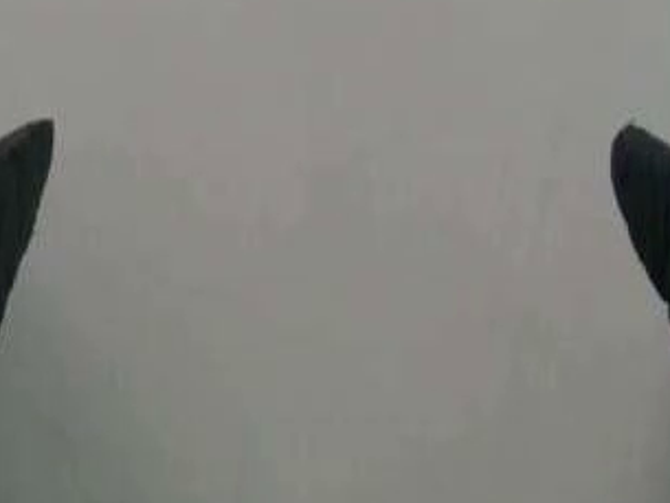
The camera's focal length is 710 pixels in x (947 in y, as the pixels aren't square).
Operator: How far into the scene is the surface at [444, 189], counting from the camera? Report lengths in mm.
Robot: ~402 millimeters
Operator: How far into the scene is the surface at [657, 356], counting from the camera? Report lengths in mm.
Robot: ~406 millimeters
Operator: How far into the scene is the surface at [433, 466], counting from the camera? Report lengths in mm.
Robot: ~439 millimeters
